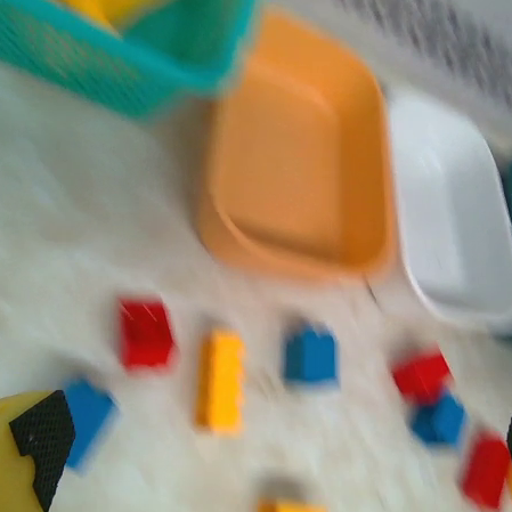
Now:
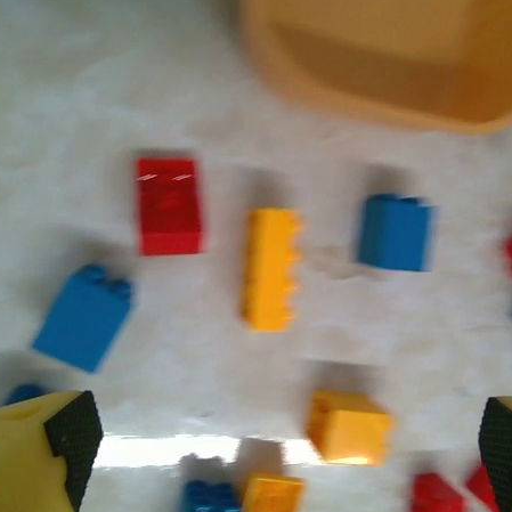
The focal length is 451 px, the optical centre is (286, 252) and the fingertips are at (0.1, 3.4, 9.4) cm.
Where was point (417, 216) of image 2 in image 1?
[327, 342]
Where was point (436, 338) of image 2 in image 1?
[352, 448]
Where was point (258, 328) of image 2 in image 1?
[213, 432]
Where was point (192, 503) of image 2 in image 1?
out of view
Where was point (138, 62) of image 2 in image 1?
[124, 236]
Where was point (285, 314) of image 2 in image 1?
[237, 414]
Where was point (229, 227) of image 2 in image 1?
[189, 355]
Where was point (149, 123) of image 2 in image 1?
[130, 278]
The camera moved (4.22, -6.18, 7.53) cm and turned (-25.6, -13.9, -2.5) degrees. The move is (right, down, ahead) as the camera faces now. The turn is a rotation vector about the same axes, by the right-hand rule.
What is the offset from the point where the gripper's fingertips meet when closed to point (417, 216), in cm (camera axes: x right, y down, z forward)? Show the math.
Match in image 1: (327, 342)
Lens distortion: small
Without the rotation = (327, 342) rotated by (25.6, 13.9, 2.5) degrees = (445, 140)
Parallax in y = 140 - 216 = -76 px
Pixels from centre = 140 - 252 = -112 px
Depth = (focal length × move down - pixels from centre × move ahead) / parallax = (451 × (-6.18) - (-112) × 7.53) / (-76) = (-2787.18 - (-843.36)) / (-76) = -1943.82 / (-76) = 25.6 cm
Right of the camera = (x - centre x) × depth / focal length = (417 - 286) × 25.6 / 451 = 7.4 cm
Down from the camera = (y - centre y) × depth / focal length = (216 - 252) × 25.6 / 451 = -2.0 cm
From the fingertips = (right, down, depth) - fingertips = (7.4, -2.0, 25.6) - (0.1, 3.4, 9.4) = (7.3, -5.4, 16.2) cm
Between the fingers? no
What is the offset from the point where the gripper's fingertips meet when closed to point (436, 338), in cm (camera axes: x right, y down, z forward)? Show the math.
Match in image 1: (352, 448)
Lens distortion: small
Without the rotation = (352, 448) rotated by (25.6, 13.9, 2.5) degrees = (456, 245)
Parallax in y = 245 - 338 = -93 px
Pixels from centre = 245 - 252 = -7 px
Depth = (focal length × move down - pixels from centre × move ahead) / parallax = (451 × (-6.18) - (-7) × 7.53) / (-93) = (-2787.18 - (-52.71)) / (-93) = -2734.47 / (-93) = 29.4 cm
Right of the camera = (x - centre x) × depth / focal length = (436 - 286) × 29.4 / 451 = 9.8 cm
Down from the camera = (y - centre y) × depth / focal length = (338 - 252) × 29.4 / 451 = 5.6 cm
From the fingertips = (right, down, depth) - fingertips = (9.8, 5.6, 29.4) - (0.1, 3.4, 9.4) = (9.7, 2.2, 20.0) cm
Between the fingers? no
